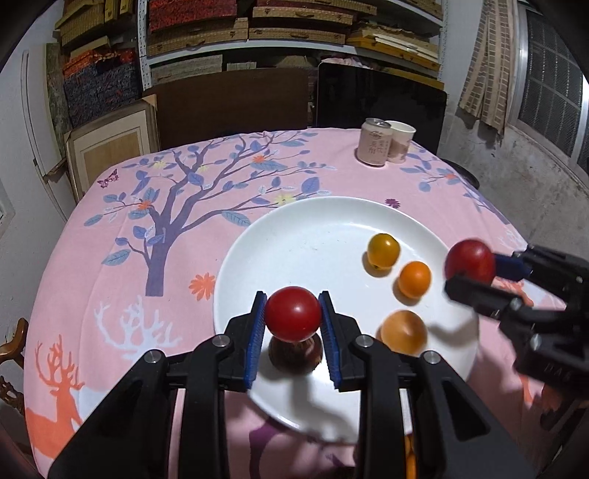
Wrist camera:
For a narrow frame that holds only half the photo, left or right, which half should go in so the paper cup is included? Right.
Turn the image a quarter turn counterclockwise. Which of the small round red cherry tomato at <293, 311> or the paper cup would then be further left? The paper cup.
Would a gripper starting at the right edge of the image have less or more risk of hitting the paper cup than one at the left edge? More.
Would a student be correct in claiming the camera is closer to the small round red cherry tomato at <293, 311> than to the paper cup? Yes.
